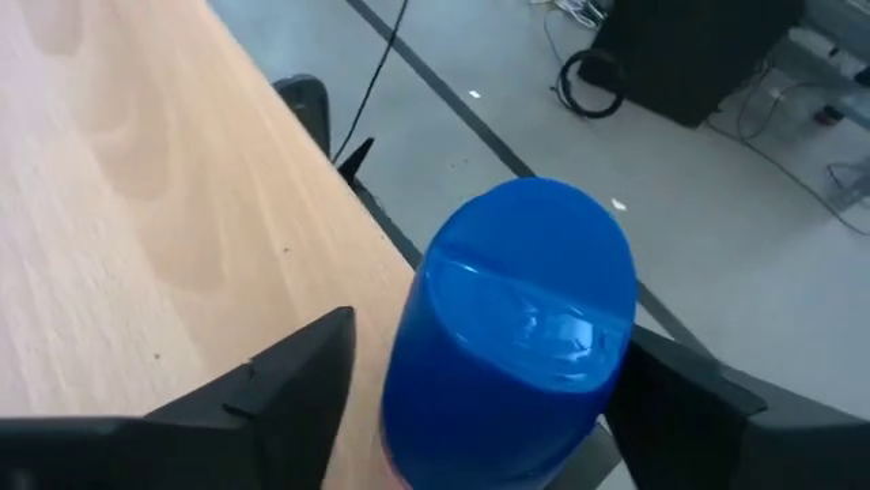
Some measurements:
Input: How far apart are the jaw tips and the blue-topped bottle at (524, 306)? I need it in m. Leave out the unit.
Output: 0.032
